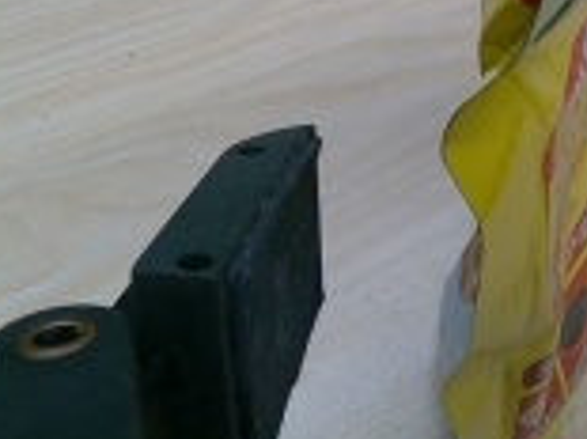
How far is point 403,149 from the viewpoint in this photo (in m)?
0.22

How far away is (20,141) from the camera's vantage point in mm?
228

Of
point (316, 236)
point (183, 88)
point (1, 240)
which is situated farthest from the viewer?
point (183, 88)

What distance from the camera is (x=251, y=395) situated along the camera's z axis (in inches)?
3.24

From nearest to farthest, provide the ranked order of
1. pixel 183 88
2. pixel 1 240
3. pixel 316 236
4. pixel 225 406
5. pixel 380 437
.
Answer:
pixel 225 406 → pixel 316 236 → pixel 380 437 → pixel 1 240 → pixel 183 88

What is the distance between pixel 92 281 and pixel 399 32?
116 mm

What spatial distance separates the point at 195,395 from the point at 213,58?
17.5 cm

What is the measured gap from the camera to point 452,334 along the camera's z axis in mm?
171

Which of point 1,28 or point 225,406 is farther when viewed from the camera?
point 1,28

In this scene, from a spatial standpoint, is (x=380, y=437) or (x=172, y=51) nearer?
(x=380, y=437)

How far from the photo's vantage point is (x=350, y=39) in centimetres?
24.8

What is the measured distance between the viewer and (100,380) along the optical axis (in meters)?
0.07

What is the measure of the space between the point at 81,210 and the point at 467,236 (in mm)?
92

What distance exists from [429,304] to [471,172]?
4.04 inches

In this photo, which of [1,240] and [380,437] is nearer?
[380,437]

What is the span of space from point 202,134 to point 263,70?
0.096ft

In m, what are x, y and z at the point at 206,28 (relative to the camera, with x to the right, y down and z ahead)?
(-0.024, -0.057, 0.254)

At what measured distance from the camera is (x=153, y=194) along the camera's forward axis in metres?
0.21

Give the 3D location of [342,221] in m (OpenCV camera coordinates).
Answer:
(0.013, 0.000, 0.203)

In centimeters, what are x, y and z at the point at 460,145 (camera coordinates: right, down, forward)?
(1.8, -0.8, 8.5)

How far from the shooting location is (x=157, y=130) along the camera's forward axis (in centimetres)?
22.7

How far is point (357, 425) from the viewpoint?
0.17 meters

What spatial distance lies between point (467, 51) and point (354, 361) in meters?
0.11
